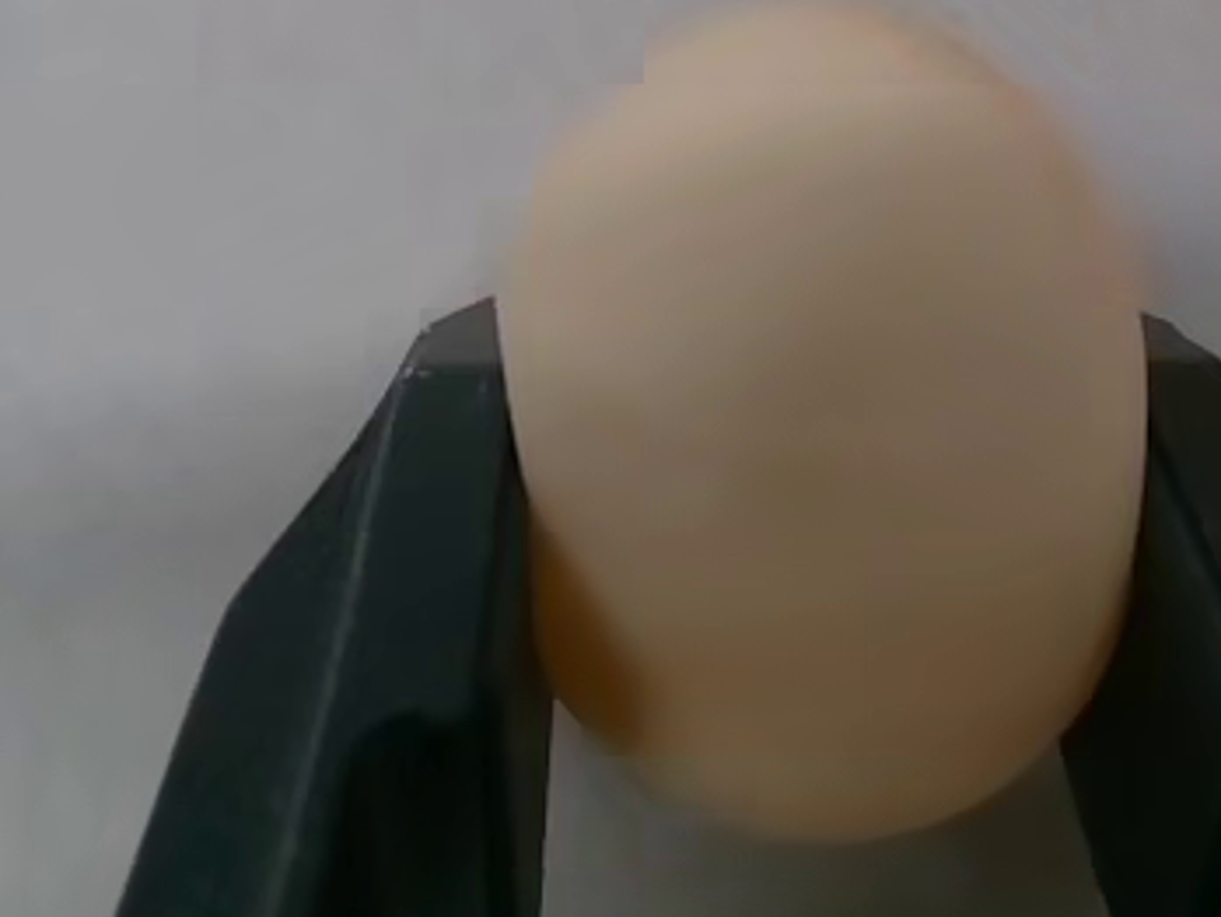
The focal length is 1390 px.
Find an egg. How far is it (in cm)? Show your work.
Position in the image: (820, 306)
Endpoints: (519, 457), (1141, 383)
Apparent span = √((1141 - 519)² + (457 - 383)²) = 626 px
Real span ≈ 3.2 cm
Distance from the camera = focal length × real span / apparent span = 1390 × 3.2 / 626 = 7.1 cm
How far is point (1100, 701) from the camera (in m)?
0.075
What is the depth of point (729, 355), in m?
0.067
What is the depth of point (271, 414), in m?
0.105
